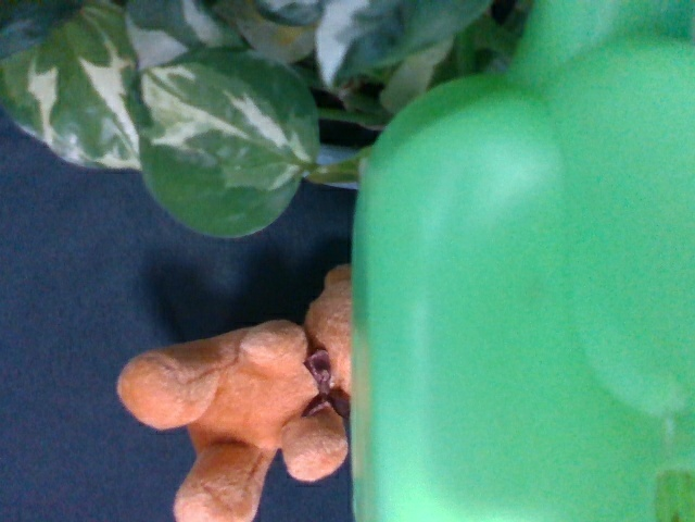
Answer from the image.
Point [158, 413] has a depth from the camera of 23.2 cm.
The distance between the lens and point [230, 389] is 25.7 cm.
Point [184, 415] is at a depth of 23.7 cm.
Seen from the camera, point [21, 423] lies at a depth of 30.4 cm.
Depth comparison of point [68, 300] and point [290, 67]: the farther is point [68, 300].
